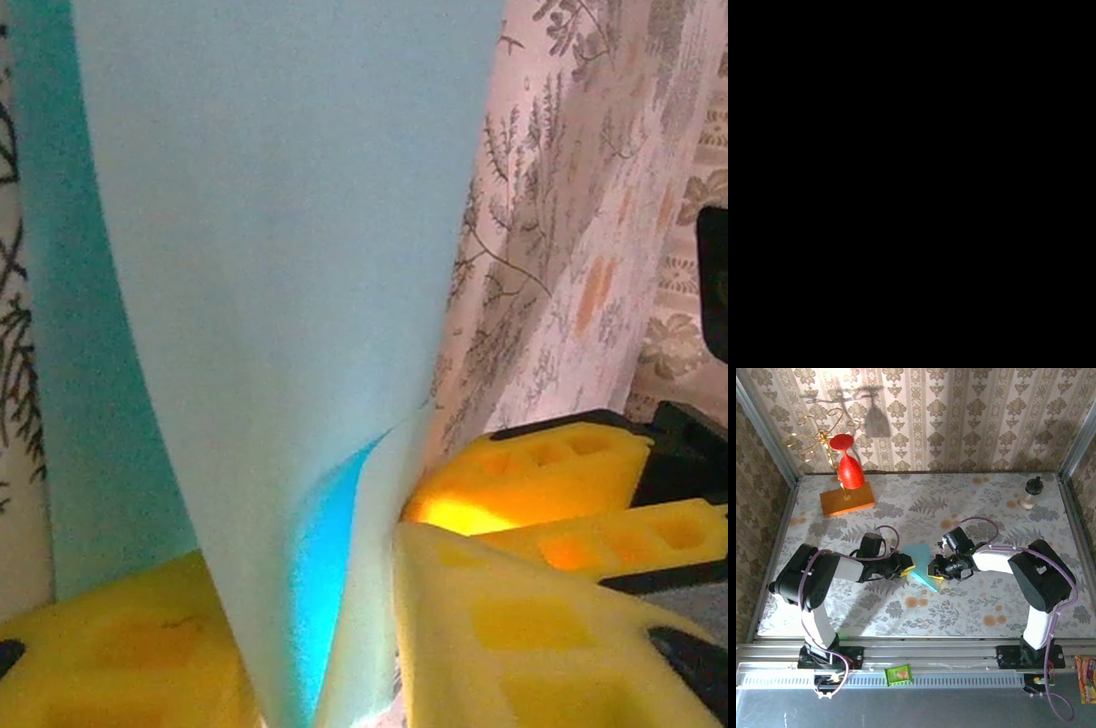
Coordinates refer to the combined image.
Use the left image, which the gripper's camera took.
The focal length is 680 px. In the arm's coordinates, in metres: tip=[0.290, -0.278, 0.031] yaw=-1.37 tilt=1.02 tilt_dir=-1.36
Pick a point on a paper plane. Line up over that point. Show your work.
Paper plane: at (283, 153)
Where the gripper would land: (270, 530)
Gap right in the picture ≈ 0.010 m
Gap up in the picture ≈ 0.052 m
Picture right, in the arm's axes = (cos(yaw), sin(yaw)) = (cos(-1.37), sin(-1.37)) = (0.199, -0.980)
Picture up, in the arm's axes = (-sin(yaw), cos(yaw)) = (0.980, 0.199)
Move = gap right · picture right + gap up · picture up = 0.010 · (0.199, -0.980) + 0.052 · (0.980, 0.199) = (0.053, 0.001) m
Goal = tip + move = (0.290, -0.278) + (0.053, 0.001) = (0.343, -0.277) m
Length of the move = √(0.053² + 0.001²) = 0.053 m
Lined up already (within 0.02 m)? 0.053 ≥ 0.02, so no
